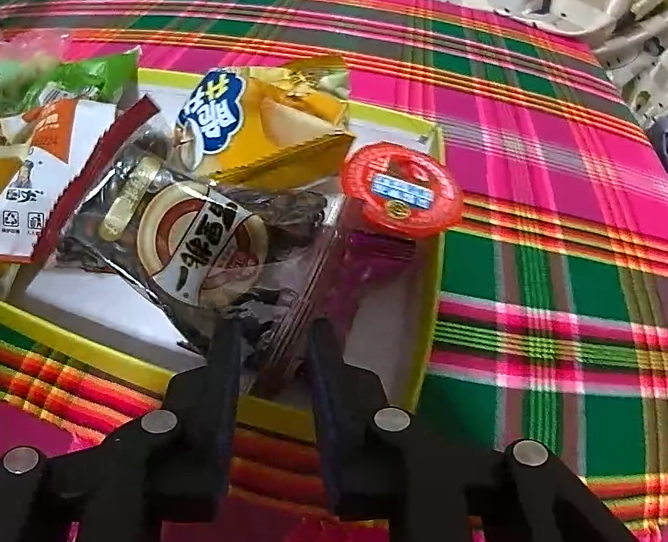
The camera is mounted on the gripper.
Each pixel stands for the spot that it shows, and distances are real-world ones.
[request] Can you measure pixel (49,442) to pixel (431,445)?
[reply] 13.2 cm.
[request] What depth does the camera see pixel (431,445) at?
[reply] 7.7 cm.
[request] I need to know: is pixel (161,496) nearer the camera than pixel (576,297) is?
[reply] Yes.
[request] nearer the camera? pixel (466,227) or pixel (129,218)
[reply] Pixel (129,218).
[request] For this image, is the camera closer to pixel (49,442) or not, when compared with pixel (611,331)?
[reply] Yes.
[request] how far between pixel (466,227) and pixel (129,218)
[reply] 15.6 cm.
